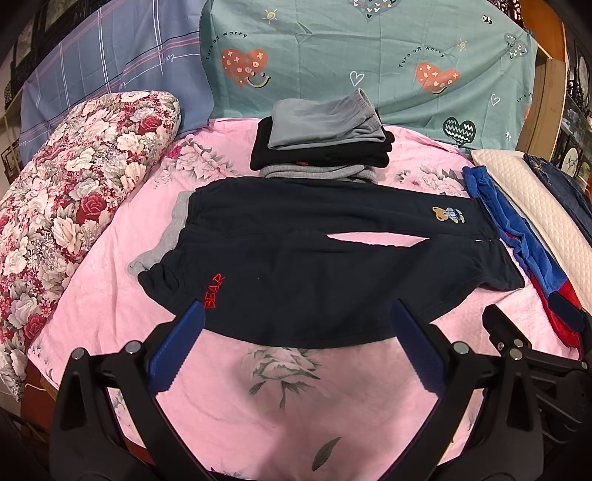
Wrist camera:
> Which has more distance from the camera: the pink bedsheet at pixel [296, 407] or the navy pants at pixel [315, 255]? Use a full sentence.
Of the navy pants at pixel [315, 255] and the pink bedsheet at pixel [296, 407], the more distant from the viewpoint is the navy pants.
> Which has more distance from the camera: the spot at [447, 110] or the spot at [417, 265]? Use a full sentence.
Of the spot at [417, 265] and the spot at [447, 110], the more distant from the viewpoint is the spot at [447, 110].
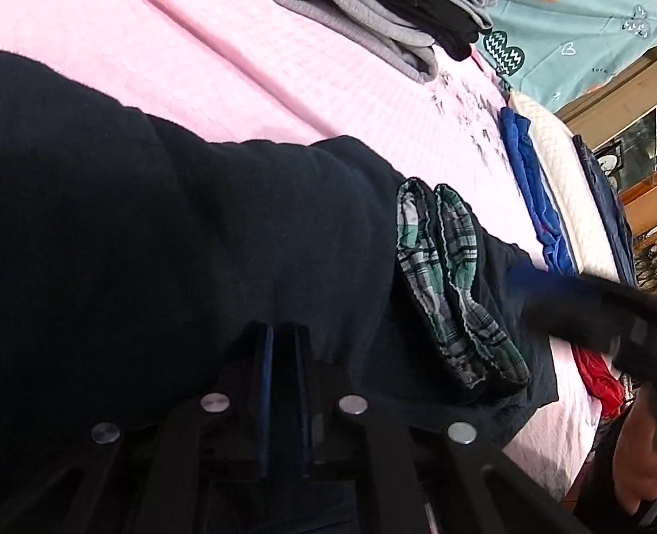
> Which has more distance from the camera: the dark navy pants at pixel [95, 249] or the spot at [427, 132]? Use a full sentence.
Of the spot at [427, 132] and the dark navy pants at pixel [95, 249], the more distant from the viewpoint is the spot at [427, 132].
> Which has more distance from the camera: the pink bedsheet at pixel [141, 13] or the spot at [415, 17]? Use a full sentence.
Of the spot at [415, 17] and the pink bedsheet at pixel [141, 13], the more distant from the viewpoint is the spot at [415, 17].
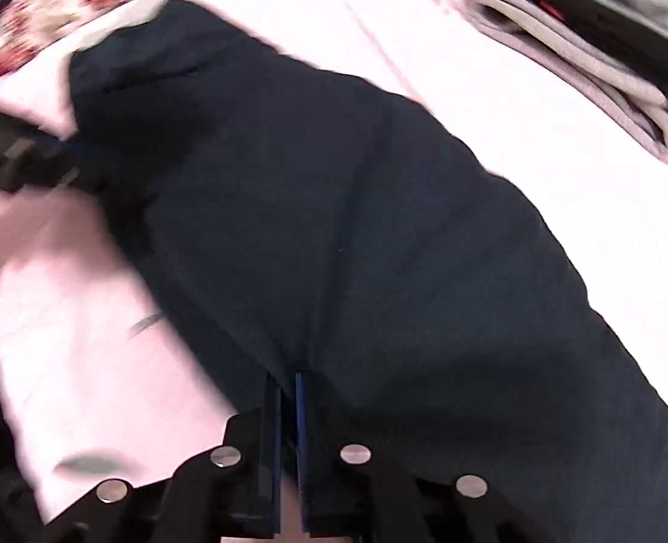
> Which has more distance from the camera: the spot at [553, 149] or the spot at [449, 308]? Use a full sentence.
Of the spot at [449, 308] and the spot at [553, 149], the more distant from the viewpoint is the spot at [553, 149].
> Which has more distance from the camera: the spot at [340, 209] or the spot at [142, 454]? Use a full sentence.
Of the spot at [142, 454] and the spot at [340, 209], the more distant from the viewpoint is the spot at [340, 209].
